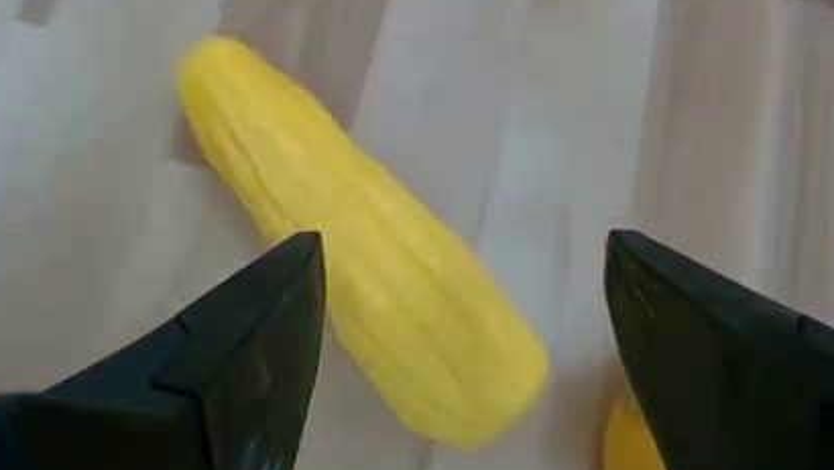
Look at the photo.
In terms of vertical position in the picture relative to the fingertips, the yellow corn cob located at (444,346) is further down.
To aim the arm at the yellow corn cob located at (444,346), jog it 0.2 cm left and 3.5 cm down.
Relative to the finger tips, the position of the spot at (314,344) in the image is lower.
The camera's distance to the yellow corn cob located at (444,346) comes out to 14.5 cm.
